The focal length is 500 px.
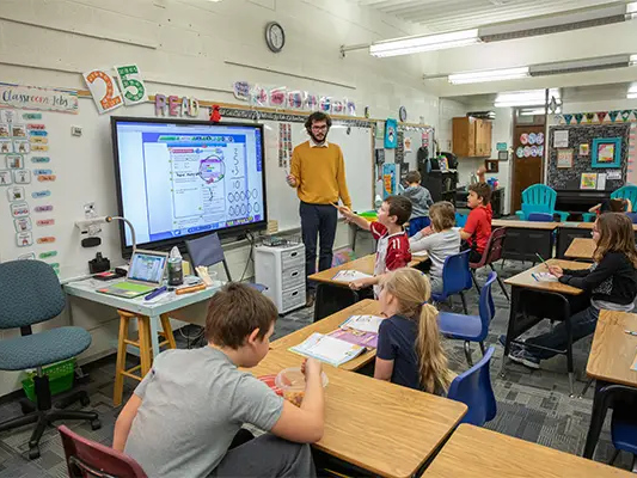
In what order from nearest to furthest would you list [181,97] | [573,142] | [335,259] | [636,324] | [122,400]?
[636,324], [122,400], [181,97], [335,259], [573,142]

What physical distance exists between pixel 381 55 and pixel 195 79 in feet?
8.96

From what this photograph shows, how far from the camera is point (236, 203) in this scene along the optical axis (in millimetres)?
4574

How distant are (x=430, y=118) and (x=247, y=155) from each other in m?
4.97

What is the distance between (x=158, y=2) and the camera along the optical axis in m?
3.82

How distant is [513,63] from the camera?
8051 mm

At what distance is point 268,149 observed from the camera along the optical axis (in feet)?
16.4

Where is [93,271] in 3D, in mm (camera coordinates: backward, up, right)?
(-3488, -233, -1593)

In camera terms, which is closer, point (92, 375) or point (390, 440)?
point (390, 440)

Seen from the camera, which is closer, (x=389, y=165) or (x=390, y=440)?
(x=390, y=440)

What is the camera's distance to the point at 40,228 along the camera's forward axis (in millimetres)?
3195

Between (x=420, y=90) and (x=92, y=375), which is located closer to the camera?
(x=92, y=375)

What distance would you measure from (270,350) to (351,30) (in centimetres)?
521

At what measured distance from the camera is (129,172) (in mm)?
3625

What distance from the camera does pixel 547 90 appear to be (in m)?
8.26

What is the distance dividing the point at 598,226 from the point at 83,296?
11.0ft

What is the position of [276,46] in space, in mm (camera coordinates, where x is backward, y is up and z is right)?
(-5010, 1944, -423)

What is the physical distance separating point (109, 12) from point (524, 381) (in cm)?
385

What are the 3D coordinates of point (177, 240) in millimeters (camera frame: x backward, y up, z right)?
(-4028, -14, -1149)

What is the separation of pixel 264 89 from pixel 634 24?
224 inches

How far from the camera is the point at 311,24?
5539mm

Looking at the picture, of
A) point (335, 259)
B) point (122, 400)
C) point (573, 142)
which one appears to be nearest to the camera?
point (122, 400)

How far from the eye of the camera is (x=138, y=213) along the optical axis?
3710mm
